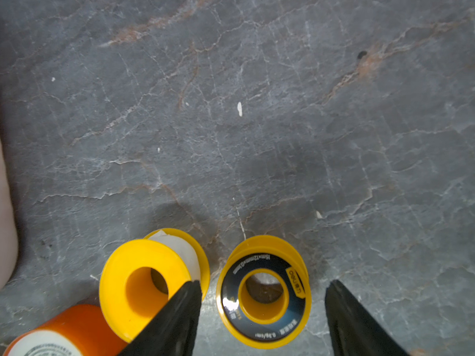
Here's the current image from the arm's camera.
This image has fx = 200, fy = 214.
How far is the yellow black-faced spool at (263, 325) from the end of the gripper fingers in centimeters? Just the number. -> 3.3
